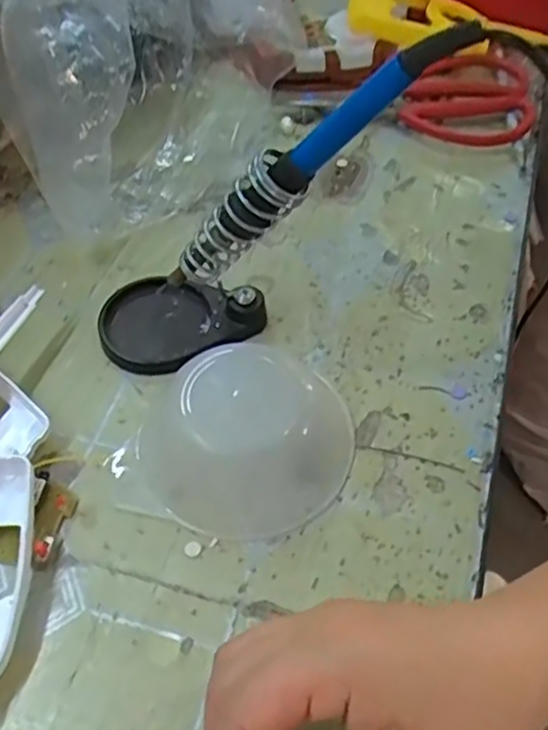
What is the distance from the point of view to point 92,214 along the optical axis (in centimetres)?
42.4

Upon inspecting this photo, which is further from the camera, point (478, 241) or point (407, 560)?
point (478, 241)

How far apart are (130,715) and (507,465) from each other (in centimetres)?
90.6

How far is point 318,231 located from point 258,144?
0.117m

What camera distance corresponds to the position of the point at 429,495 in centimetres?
34.1

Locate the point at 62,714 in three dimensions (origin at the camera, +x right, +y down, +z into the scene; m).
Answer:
(-0.087, 0.144, 0.289)

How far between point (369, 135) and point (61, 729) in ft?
1.404

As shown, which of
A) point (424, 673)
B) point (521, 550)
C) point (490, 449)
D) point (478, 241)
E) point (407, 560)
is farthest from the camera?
point (521, 550)

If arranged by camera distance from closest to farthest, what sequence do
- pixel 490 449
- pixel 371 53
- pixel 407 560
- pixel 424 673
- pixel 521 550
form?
pixel 424 673, pixel 407 560, pixel 490 449, pixel 371 53, pixel 521 550

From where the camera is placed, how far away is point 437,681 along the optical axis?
0.683 feet

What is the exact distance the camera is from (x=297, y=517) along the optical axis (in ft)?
1.105

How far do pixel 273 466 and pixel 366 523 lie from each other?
5.2 centimetres

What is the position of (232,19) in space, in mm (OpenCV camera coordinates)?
(-34, -287, 598)

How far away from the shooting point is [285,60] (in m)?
0.506

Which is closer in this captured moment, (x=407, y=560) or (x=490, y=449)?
(x=407, y=560)

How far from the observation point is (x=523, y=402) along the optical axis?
1010 millimetres

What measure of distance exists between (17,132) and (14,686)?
0.285 m

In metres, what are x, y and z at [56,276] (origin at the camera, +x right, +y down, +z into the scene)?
(-0.137, -0.056, 0.448)

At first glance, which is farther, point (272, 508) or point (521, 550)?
point (521, 550)

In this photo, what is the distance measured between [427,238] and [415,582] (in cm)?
22.9

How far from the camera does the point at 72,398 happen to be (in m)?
0.392

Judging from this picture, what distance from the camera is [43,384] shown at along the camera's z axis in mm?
401

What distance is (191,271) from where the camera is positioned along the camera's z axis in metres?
0.375
